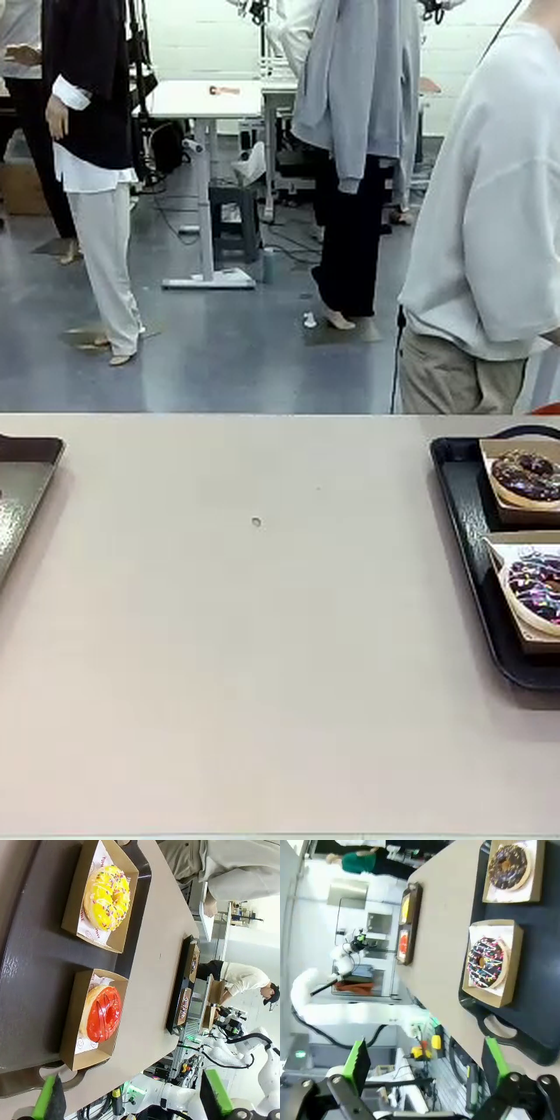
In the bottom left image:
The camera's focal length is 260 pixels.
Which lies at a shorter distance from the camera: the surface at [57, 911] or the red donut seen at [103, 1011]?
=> The surface at [57, 911] is in front.
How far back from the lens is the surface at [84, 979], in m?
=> It's roughly 0.349 metres from the lens.
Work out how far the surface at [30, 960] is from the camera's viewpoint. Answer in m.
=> Close to 0.279 metres.
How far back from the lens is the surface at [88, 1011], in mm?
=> About 365 millimetres.
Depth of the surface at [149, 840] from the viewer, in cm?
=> Roughly 54.9 centimetres from the viewpoint.
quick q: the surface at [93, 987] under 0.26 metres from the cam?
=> No
